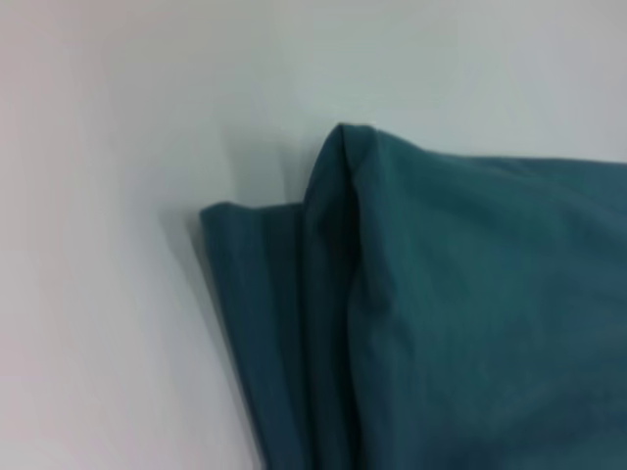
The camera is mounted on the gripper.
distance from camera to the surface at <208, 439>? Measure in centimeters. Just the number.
20.9

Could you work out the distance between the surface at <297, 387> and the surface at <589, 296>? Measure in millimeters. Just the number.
203

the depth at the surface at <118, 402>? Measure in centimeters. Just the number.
19.9

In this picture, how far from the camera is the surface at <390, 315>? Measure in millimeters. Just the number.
232

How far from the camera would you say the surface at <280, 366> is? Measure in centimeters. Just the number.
23.3

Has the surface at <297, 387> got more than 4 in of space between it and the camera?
yes

